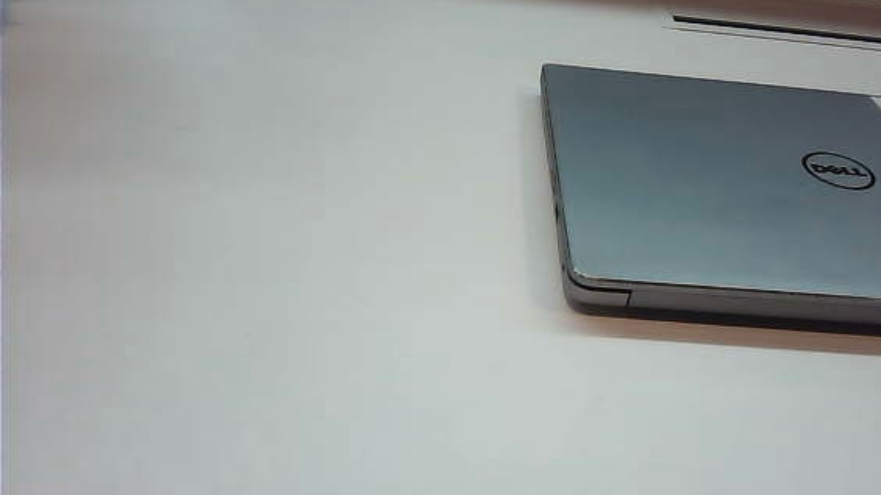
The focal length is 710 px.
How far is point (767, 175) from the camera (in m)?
0.387
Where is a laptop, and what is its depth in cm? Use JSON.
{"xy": [738, 202], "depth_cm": 36.2}
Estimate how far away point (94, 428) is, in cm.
24.4
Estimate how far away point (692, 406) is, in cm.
28.1
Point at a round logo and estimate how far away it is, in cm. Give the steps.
Pixel: (838, 170)
Edges: (803, 160), (873, 180)
Size in the image = √((873 - 803)² + (180 - 160)²) = 73 px
Real size ≈ 3.9 cm
Depth = focal length × real size / size in the image = 710 × 3.9 / 73 = 37.9 cm
